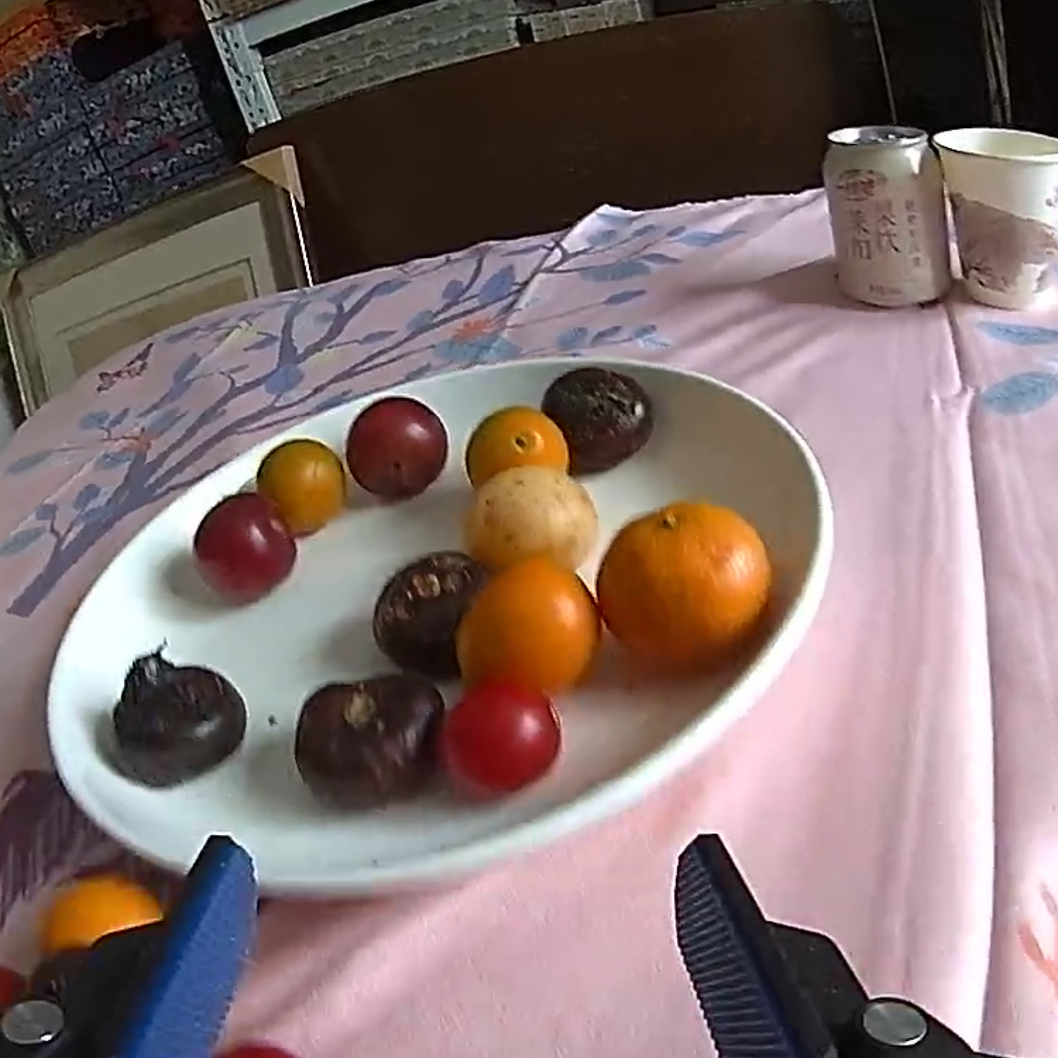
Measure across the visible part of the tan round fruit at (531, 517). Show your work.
Actual size ≈ 4.1 cm
Opposite edges: (466, 517), (596, 517)
Apparent size = 596 - 466 = 130 px
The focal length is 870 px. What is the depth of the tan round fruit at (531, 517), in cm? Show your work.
Depth = focal length × actual size / apparent size = 870 × 4.1 / 130 = 27.4 cm
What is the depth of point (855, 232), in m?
0.376
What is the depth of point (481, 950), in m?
0.194
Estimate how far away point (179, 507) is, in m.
0.344
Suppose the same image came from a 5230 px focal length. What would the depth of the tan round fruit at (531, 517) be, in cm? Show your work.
Depth = focal length × actual size / apparent size = 5230 × 4.1 / 130 = 164.9 cm
